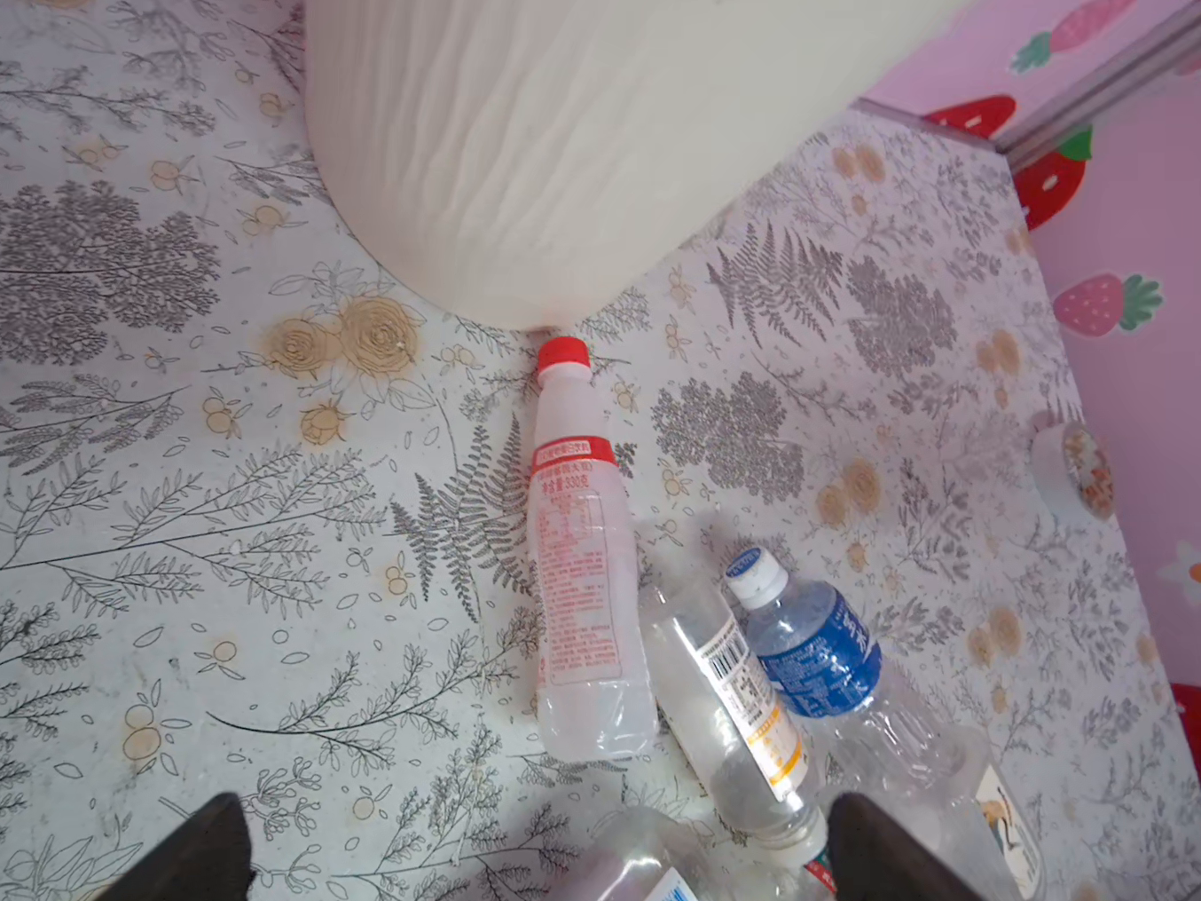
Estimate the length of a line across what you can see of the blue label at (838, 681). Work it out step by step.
True size ≈ 4.7 cm
Edge pixels: (806, 641), (858, 706)
Size in the image = sqrt((858 - 806)^2 + (706 - 641)^2) = 83 px
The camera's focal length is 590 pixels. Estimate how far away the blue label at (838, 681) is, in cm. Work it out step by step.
Distance from the camera = focal length * true size / size in the image = 590 * 4.7 / 83 = 33.4 cm
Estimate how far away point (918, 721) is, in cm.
34.2
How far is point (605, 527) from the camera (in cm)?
28.9
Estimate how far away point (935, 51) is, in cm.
56.9
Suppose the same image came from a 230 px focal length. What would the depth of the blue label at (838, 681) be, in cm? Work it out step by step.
Distance from the camera = focal length * true size / size in the image = 230 * 4.7 / 83 = 13.0 cm
